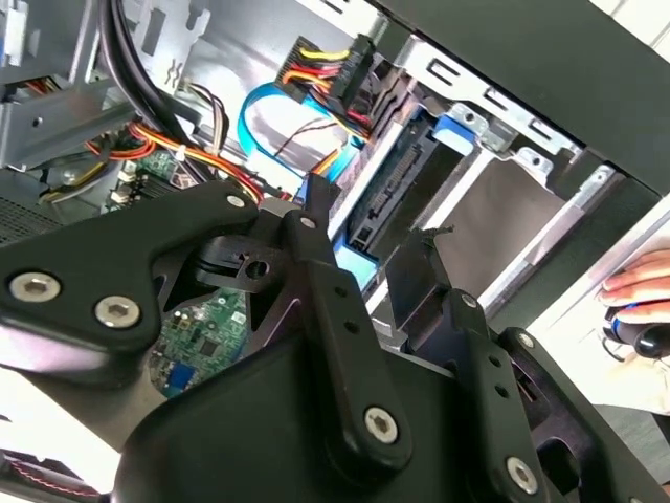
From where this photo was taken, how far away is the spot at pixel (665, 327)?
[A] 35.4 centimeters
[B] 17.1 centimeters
[A] 35.4 centimeters
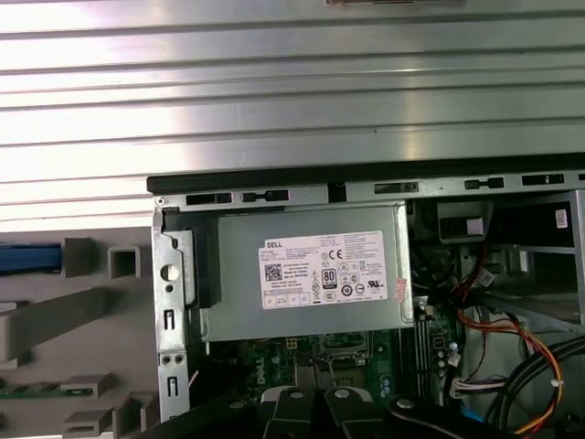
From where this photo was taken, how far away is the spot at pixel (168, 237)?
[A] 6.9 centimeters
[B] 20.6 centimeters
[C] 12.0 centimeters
[B] 20.6 centimeters
